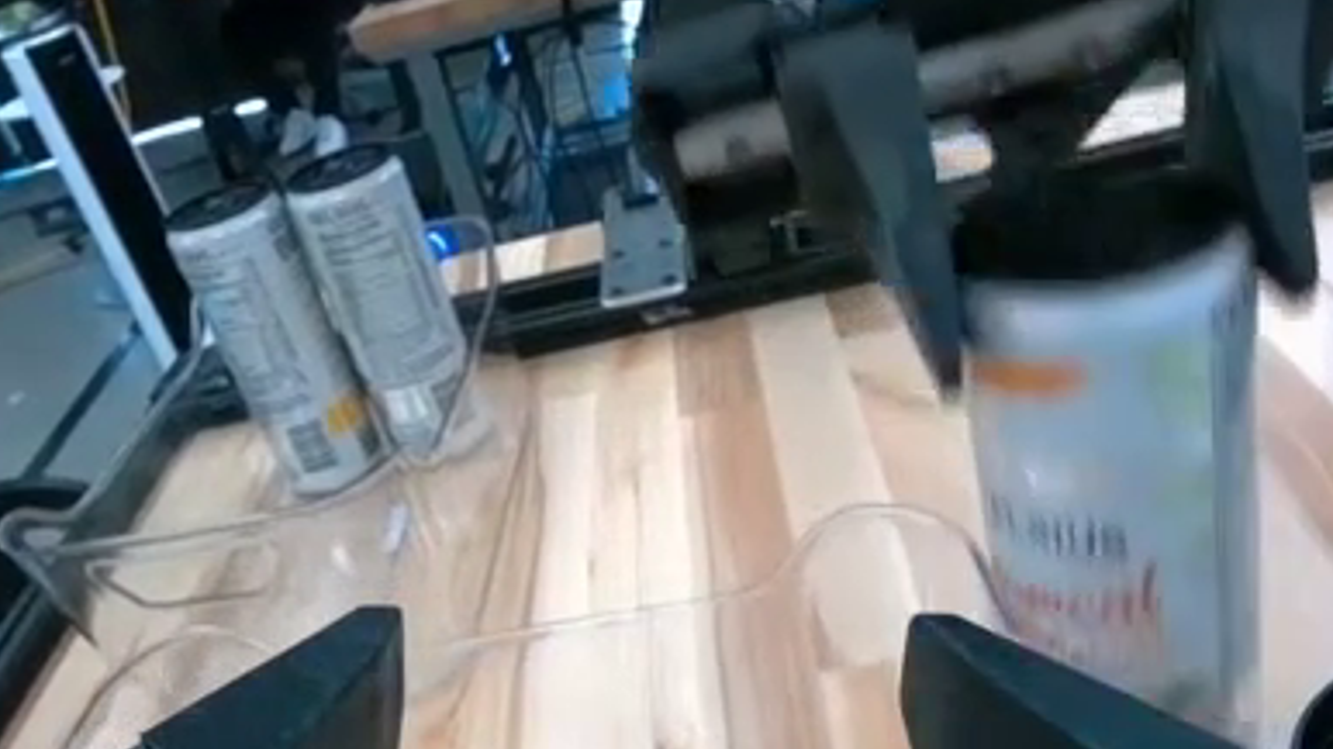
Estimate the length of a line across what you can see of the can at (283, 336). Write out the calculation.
Real size ≈ 5.6 cm
Opposite edges: (227, 361), (325, 319)
Size in the image = √((325 - 227)² + (361 - 319)²) = 107 px
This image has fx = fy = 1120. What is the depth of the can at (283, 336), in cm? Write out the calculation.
Distance from the camera = focal length · real size / size in the image = 1120 · 5.6 / 107 = 58.6 cm
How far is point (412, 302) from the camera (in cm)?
55.2
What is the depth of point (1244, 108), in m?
0.214
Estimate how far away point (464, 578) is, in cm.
52.3
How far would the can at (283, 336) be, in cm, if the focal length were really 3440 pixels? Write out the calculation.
Distance from the camera = focal length · real size / size in the image = 3440 · 5.6 / 107 = 180.0 cm
